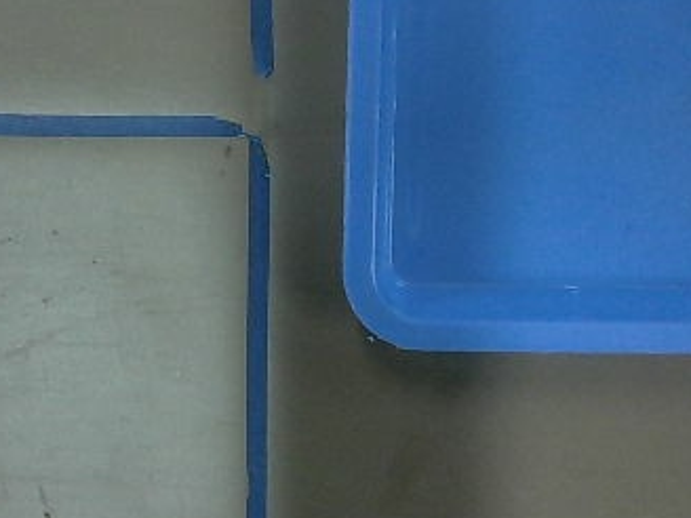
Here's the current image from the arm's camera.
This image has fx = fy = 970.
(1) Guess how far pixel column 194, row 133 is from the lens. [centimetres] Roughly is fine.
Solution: around 45 centimetres
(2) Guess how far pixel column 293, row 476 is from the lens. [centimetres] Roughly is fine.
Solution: around 49 centimetres
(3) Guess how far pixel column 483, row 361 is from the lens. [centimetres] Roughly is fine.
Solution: around 49 centimetres
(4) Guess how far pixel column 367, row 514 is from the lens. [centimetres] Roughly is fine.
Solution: around 50 centimetres
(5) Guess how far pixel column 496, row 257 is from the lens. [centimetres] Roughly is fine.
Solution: around 48 centimetres
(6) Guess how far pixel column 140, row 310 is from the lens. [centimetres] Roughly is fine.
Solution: around 47 centimetres
